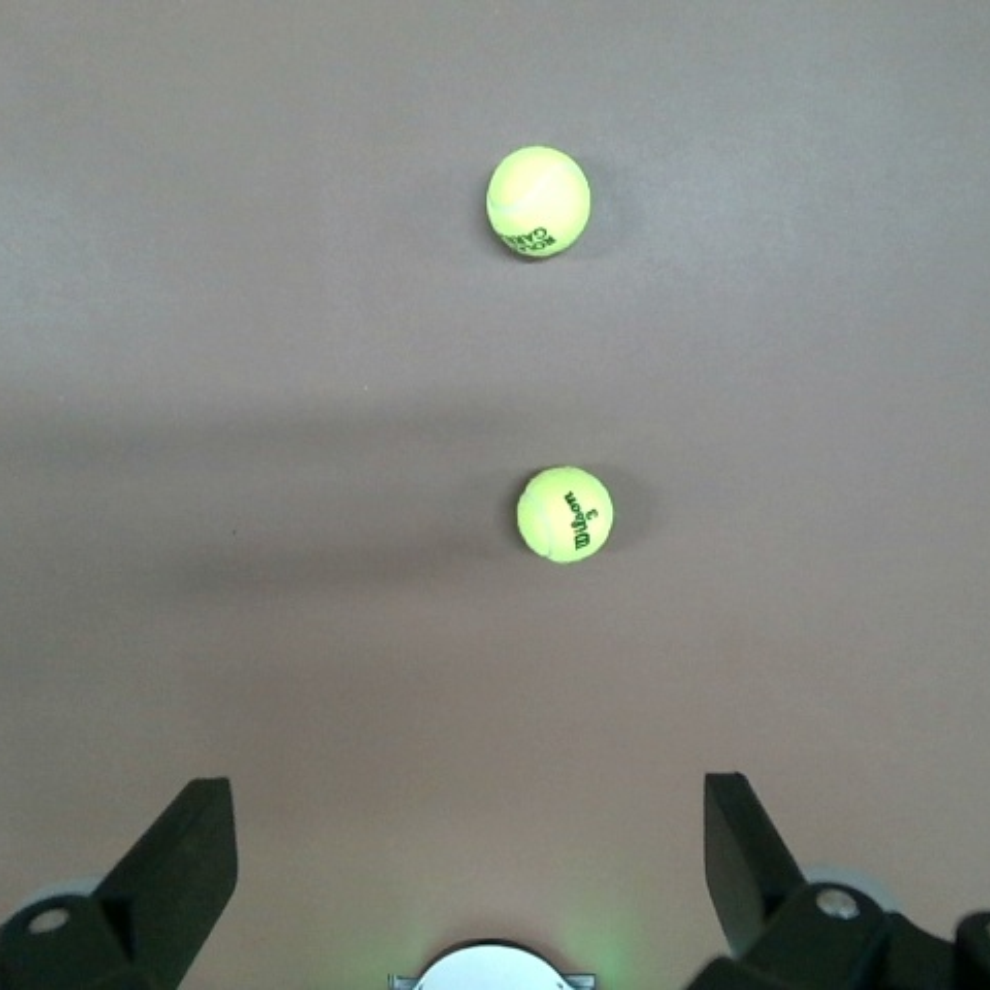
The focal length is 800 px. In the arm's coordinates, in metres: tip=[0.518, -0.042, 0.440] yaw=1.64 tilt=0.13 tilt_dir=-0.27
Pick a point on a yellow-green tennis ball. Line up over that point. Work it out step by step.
Yellow-green tennis ball: pixel (539, 196)
Where the gripper would land: (526, 439)
Error right in the image ≈ 0.010 m
Error up in the image ≈ 0.165 m
Image right, in the arm's axes = (cos(yaw), sin(yaw)) = (cos(1.64), sin(1.64)) = (-0.069, 0.998)
Image up, in the arm's axes = (-sin(yaw), cos(yaw)) = (-0.998, -0.069)
Move = error right × image right + error up × image up = 0.010 × (-0.069, 0.998) + 0.165 × (-0.998, -0.069) = (-0.165, -0.001) m
Target = tip + move = (0.518, -0.042) + (-0.165, -0.001) = (0.353, -0.043) m
Length of the move = √((-0.165)² + (-0.001)²) = 0.165 m
Already lined up (within 0.02 m)? 0.165 ≥ 0.02, so no
